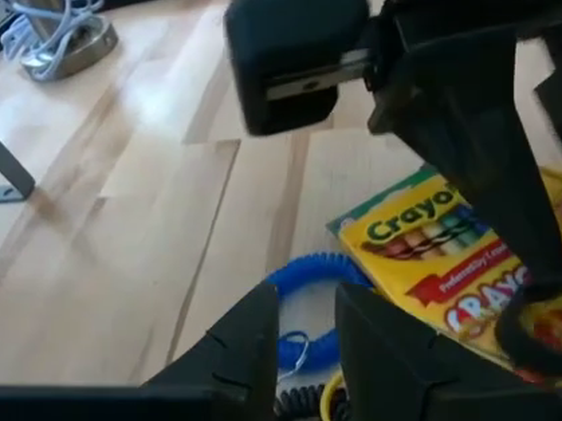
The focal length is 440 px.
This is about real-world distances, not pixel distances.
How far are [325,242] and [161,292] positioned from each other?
0.080 m

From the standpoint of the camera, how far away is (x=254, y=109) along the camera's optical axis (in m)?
0.138

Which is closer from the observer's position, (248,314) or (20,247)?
(248,314)

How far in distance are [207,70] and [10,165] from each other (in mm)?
160

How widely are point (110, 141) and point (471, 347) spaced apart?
269mm

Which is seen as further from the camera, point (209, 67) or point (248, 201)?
point (209, 67)

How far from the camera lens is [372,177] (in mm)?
221

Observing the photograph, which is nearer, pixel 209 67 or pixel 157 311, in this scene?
pixel 157 311

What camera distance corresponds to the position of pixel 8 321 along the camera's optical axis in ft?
0.697

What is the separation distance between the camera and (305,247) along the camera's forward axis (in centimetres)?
20.1

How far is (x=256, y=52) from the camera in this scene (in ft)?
0.371

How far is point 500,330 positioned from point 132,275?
6.41 inches

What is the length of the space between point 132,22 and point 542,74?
0.404 m

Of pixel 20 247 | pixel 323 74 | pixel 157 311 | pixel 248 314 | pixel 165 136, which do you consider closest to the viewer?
pixel 248 314

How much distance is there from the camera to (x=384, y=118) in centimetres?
15.5

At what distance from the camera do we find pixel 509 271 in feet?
0.479

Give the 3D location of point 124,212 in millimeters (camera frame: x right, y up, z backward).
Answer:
(-91, -1, -250)

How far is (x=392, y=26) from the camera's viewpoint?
0.126m

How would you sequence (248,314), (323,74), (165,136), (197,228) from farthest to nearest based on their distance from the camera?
(165,136), (197,228), (323,74), (248,314)

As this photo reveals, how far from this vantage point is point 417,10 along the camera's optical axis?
126 millimetres

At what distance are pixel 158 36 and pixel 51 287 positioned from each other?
0.289 m

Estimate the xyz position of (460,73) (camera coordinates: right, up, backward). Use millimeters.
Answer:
(49, 38, -121)

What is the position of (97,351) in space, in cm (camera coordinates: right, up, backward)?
(-8.1, -6.2, -18.7)
